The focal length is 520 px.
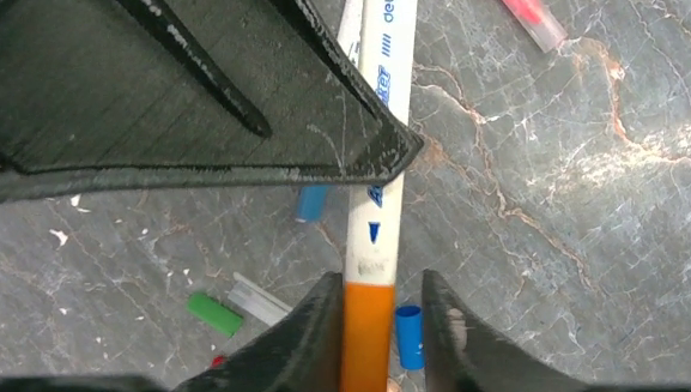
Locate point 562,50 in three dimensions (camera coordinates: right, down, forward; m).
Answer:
(0.101, -0.067, 0.235)

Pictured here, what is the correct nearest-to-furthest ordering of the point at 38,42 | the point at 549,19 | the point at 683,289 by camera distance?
1. the point at 38,42
2. the point at 549,19
3. the point at 683,289

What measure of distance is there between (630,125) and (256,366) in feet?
0.73

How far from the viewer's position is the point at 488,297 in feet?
0.87

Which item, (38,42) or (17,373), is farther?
(17,373)

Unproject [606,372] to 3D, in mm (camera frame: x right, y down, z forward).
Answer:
(140, 94, 262)

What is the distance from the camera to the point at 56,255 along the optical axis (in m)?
0.31

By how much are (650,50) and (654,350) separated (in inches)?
5.98

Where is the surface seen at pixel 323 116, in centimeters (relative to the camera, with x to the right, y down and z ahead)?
(-0.4, -1.7, 11.3)

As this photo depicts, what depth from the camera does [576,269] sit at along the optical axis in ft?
0.83

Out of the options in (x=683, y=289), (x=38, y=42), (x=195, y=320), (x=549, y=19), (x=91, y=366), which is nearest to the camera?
(x=38, y=42)

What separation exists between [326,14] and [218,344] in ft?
0.62

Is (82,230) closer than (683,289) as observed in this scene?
No

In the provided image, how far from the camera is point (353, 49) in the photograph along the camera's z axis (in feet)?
0.80

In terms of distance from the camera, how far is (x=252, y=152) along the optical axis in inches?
4.17

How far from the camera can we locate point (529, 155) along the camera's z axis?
0.25m

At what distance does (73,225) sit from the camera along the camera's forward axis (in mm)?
302

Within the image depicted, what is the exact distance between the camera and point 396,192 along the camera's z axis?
126mm

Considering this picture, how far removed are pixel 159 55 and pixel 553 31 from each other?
7.37 inches

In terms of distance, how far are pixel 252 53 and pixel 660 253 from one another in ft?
0.76

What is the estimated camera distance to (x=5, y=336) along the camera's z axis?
0.33m

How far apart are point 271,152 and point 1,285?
290 mm

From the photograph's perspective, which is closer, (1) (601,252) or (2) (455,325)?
(2) (455,325)
